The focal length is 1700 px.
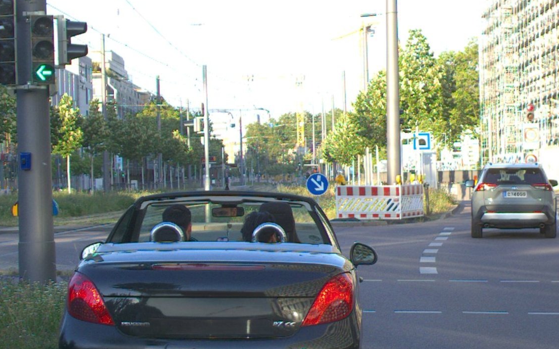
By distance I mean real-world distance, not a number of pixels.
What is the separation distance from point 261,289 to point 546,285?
13125 millimetres

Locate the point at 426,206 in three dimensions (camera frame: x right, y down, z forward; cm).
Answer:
(425, 92, 4907)

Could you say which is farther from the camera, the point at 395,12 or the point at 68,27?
the point at 395,12

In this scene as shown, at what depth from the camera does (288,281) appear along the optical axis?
360 inches

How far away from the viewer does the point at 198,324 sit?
908 cm

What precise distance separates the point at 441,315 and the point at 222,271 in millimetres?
8433

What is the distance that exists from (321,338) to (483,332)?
6691 millimetres

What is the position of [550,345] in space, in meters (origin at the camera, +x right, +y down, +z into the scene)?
(2.32, 1.45, 14.53)

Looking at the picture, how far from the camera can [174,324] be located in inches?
359

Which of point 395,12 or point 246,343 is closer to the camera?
point 246,343

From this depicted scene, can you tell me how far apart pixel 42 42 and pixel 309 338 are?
38.3 ft

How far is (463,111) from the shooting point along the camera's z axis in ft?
174

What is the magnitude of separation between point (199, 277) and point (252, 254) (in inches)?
22.2

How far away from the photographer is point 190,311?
9.08 m

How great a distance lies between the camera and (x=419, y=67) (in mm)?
52942

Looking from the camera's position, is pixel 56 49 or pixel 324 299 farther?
pixel 56 49

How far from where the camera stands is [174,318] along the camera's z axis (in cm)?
912

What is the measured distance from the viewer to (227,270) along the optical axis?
915 centimetres

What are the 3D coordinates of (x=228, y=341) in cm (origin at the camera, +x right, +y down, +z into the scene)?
(-27, 88, 902)

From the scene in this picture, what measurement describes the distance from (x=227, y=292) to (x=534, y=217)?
27.2 m

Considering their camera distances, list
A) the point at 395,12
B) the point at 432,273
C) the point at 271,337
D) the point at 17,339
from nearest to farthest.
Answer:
the point at 271,337, the point at 17,339, the point at 432,273, the point at 395,12

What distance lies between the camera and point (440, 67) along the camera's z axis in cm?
5297

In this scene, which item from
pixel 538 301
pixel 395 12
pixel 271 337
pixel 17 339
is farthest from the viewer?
pixel 395 12
